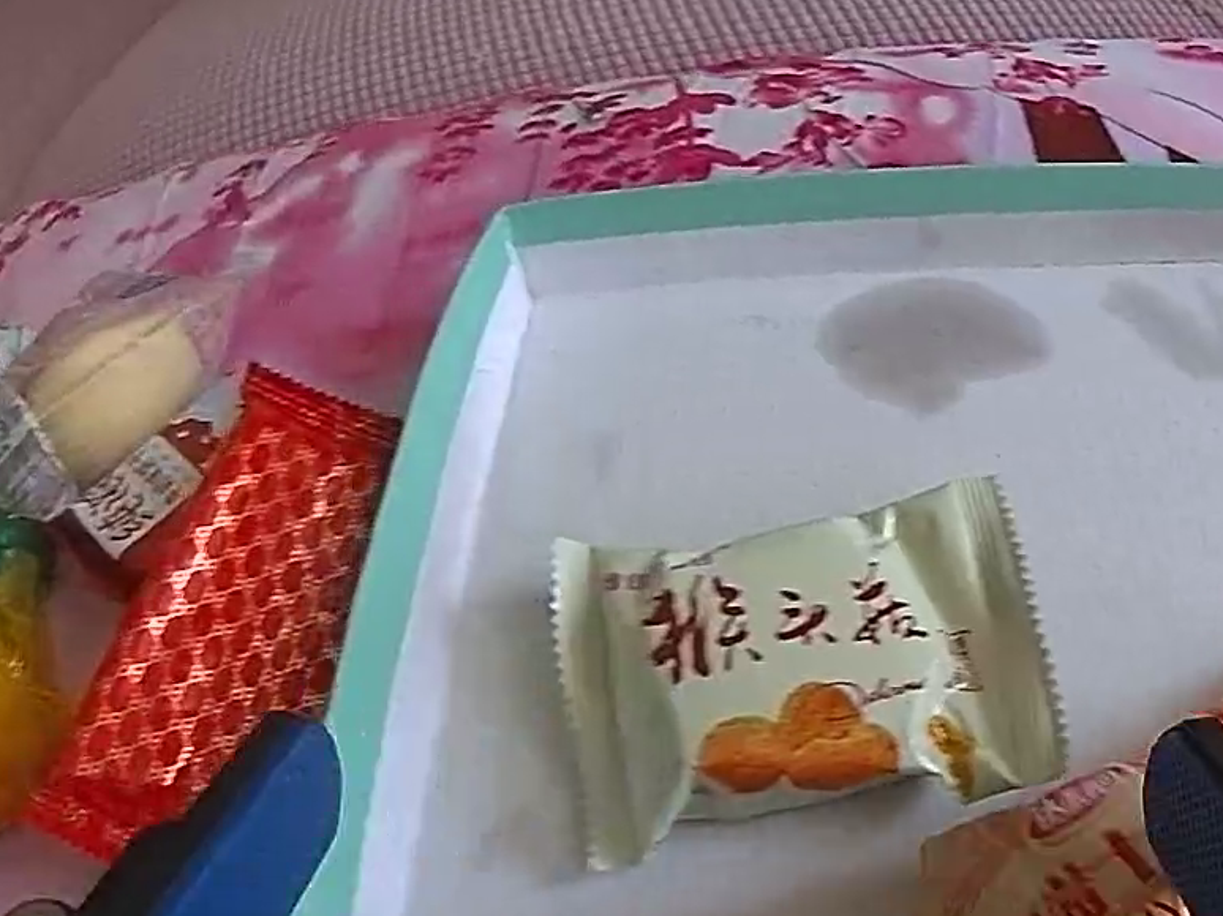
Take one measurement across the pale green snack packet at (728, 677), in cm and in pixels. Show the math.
Real size ≈ 8.9 cm
Opposite edges: (560, 711), (1035, 617)
Size in pixels = √((1035 − 560)² + (711 − 617)²) = 484 px
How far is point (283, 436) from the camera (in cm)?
20.5
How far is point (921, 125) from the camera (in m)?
0.305
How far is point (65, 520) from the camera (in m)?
0.202
